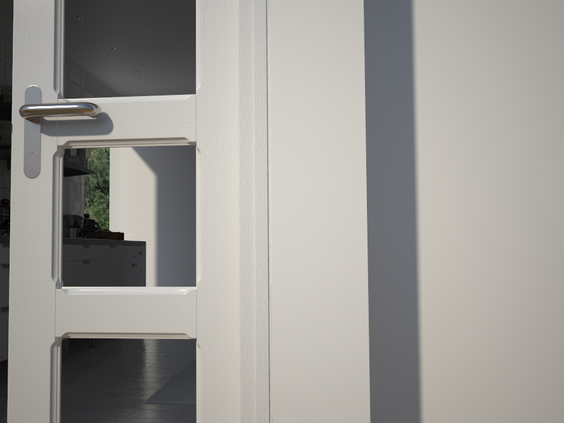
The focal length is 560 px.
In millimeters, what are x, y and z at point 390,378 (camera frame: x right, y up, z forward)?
(260, -401, 1355)

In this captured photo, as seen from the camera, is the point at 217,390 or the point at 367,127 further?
the point at 367,127

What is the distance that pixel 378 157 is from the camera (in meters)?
1.39

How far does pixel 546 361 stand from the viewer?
1330 millimetres

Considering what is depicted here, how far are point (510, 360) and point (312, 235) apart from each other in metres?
0.58

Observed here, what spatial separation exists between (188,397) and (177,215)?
3902 mm

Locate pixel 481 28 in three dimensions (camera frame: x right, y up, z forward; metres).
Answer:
(0.49, 0.45, 1.39)

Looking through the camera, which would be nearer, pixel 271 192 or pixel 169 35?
pixel 271 192

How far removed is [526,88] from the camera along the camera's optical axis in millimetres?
1375

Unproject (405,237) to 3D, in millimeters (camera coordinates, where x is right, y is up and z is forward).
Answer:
(299, -63, 1373)

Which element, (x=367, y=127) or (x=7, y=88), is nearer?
(x=367, y=127)

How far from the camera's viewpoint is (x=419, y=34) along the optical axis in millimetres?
1404

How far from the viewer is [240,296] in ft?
3.90

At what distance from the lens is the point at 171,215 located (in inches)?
258

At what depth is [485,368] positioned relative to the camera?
1340mm

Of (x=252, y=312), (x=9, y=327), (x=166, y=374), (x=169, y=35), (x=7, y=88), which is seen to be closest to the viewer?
(x=252, y=312)

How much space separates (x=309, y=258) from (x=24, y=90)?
78cm

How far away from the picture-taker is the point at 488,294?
1350mm

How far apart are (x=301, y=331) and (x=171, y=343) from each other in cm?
352

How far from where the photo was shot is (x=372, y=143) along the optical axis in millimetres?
1395

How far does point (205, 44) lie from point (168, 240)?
17.8ft

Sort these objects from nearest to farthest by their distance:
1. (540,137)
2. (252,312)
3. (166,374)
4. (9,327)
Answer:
(252,312) → (9,327) → (540,137) → (166,374)

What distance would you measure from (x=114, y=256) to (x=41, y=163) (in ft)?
11.6
